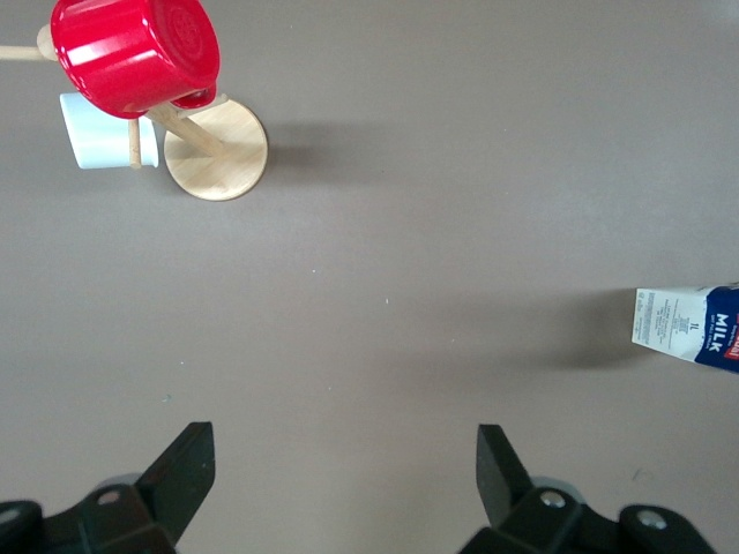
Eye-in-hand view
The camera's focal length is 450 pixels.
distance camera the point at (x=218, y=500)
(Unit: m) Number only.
0.588
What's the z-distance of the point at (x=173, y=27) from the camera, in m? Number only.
0.262
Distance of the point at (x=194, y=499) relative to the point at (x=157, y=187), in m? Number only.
0.508
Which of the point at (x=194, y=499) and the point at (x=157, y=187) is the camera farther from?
point at (x=157, y=187)
